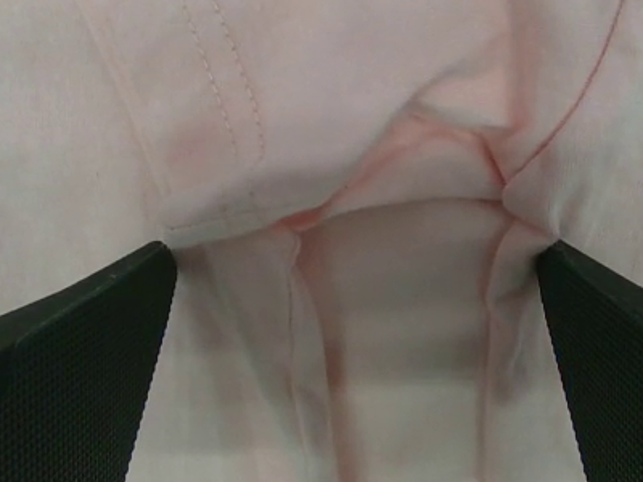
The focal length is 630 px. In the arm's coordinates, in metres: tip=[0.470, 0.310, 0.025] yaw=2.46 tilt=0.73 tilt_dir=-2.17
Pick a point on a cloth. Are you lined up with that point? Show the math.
Cloth: pixel (357, 42)
Where the gripper would land if it went straight down: (354, 251)
Error right in the image ≈ 0.002 m
Error up in the image ≈ 0.050 m
Image right, in the arm's axes = (cos(yaw), sin(yaw)) = (cos(2.46), sin(2.46)) = (-0.777, 0.630)
Image up, in the arm's axes = (-sin(yaw), cos(yaw)) = (-0.630, -0.777)
Move = error right × image right + error up × image up = 0.002 × (-0.777, 0.630) + 0.050 × (-0.630, -0.777) = (-0.033, -0.038) m
New position = tip + move = (0.470, 0.310) + (-0.033, -0.038) = (0.437, 0.272) m
Length of the move = √((-0.033)² + (-0.038)²) = 0.050 m
Lined up (within 0.02 m)? 0.050 ≥ 0.02, so no
